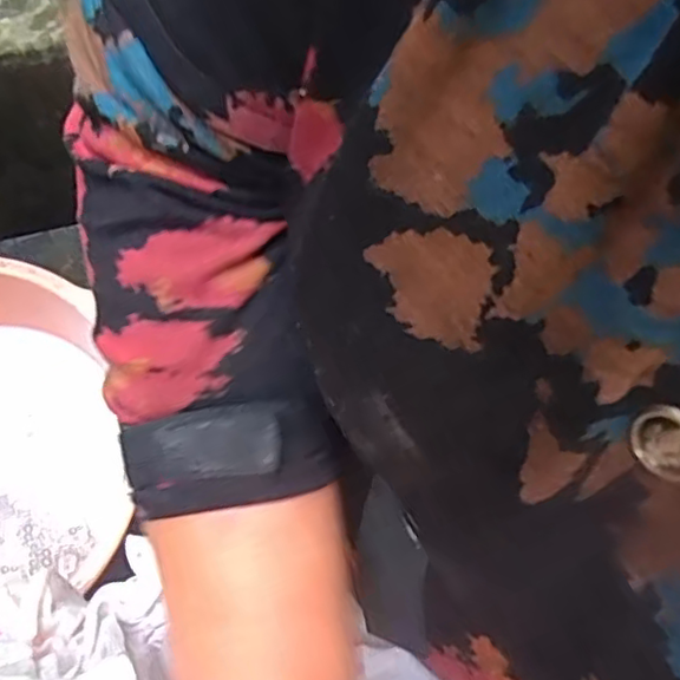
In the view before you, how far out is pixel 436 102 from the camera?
16.2 centimetres

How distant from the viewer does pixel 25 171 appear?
83.1cm

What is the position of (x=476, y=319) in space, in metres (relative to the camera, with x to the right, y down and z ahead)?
(0.030, -0.005, 0.175)

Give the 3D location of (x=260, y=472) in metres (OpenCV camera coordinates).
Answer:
(-0.028, 0.044, 0.250)

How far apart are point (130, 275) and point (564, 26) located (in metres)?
0.169

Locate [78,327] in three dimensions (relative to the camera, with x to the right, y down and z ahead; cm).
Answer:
(-27.8, -1.4, 75.3)

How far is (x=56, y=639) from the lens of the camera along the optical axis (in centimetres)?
43.5

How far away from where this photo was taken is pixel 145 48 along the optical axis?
23.0cm

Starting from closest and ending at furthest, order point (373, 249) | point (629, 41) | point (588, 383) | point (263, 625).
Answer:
point (629, 41) < point (588, 383) < point (373, 249) < point (263, 625)

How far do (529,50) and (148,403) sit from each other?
0.562 feet

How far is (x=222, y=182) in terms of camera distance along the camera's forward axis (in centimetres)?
24.9

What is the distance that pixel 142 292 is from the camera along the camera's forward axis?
259 millimetres

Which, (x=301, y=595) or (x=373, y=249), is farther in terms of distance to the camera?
(x=301, y=595)

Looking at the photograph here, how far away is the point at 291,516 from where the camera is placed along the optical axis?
258 mm

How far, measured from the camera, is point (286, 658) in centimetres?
24.6

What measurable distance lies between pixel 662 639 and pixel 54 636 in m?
0.369

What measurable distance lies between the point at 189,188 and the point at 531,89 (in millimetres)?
131

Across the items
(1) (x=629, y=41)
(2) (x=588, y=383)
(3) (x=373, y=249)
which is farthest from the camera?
(3) (x=373, y=249)

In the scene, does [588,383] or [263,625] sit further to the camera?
[263,625]

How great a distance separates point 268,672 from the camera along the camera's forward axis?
244 millimetres

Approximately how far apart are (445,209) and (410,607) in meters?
0.209

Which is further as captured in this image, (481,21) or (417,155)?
(417,155)

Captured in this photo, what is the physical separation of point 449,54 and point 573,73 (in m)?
0.024
